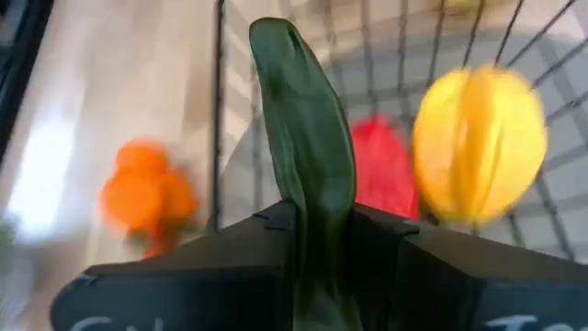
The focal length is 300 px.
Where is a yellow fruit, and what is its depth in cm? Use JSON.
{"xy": [479, 131], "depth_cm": 16.7}
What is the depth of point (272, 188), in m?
0.257
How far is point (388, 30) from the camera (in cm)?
28.7
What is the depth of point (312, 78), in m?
0.102
